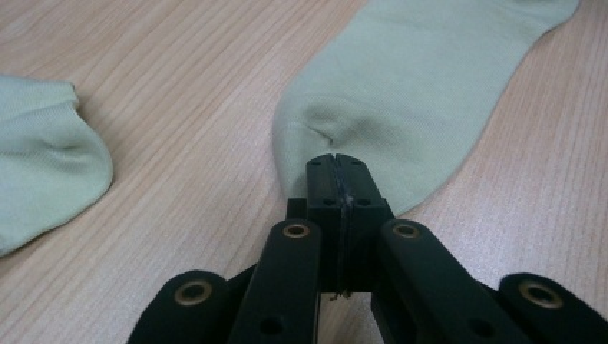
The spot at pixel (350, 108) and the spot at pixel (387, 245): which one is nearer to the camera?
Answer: The spot at pixel (387, 245)
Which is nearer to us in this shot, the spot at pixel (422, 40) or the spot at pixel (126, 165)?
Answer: The spot at pixel (126, 165)
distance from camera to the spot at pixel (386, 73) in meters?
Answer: 0.139 m
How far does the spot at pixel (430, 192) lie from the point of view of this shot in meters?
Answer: 0.113 m
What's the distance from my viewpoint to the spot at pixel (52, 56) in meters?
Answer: 0.157 m
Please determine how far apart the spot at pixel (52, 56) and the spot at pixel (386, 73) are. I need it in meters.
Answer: 0.166 m
